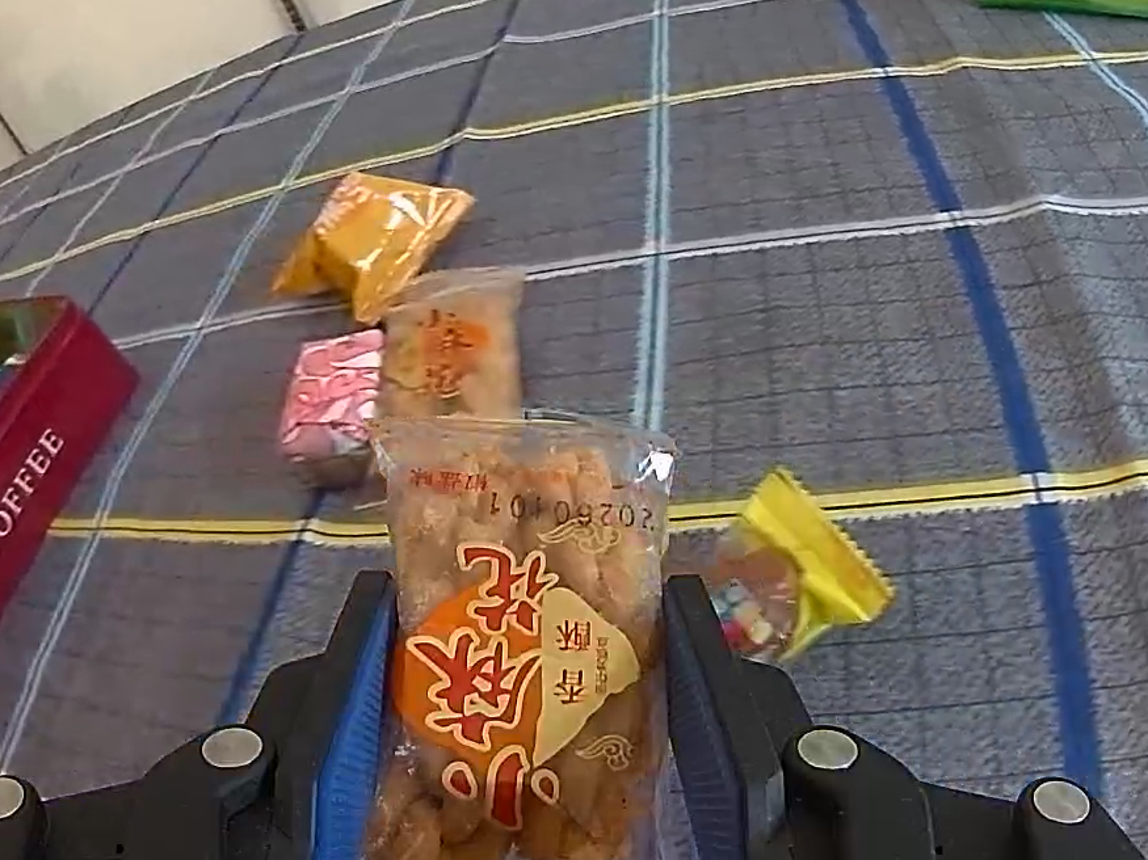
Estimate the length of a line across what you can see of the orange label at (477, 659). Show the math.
Physical span ≈ 2.6 cm
Edges: (421, 622), (578, 727)
Apparent span = sqrt((578 - 421)^2 + (727 - 622)^2) = 189 px
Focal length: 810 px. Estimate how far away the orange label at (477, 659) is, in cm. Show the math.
Depth = focal length * physical span / apparent span = 810 * 2.6 / 189 = 11.1 cm
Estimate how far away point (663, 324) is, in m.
0.255
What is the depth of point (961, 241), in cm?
23.4
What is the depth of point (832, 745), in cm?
7.8
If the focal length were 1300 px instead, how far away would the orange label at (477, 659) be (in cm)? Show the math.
Depth = focal length * physical span / apparent span = 1300 * 2.6 / 189 = 17.9 cm
